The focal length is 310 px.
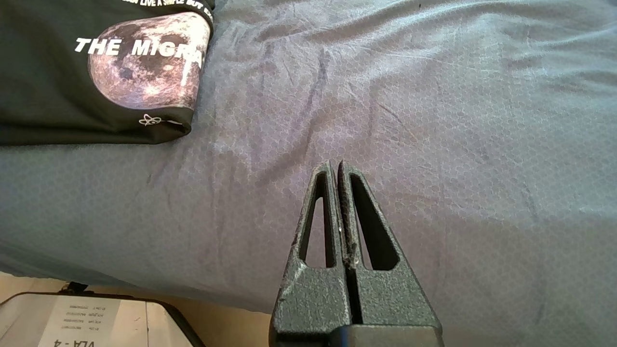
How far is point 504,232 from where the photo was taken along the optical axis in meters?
0.255

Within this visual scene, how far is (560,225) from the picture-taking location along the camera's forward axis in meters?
0.257
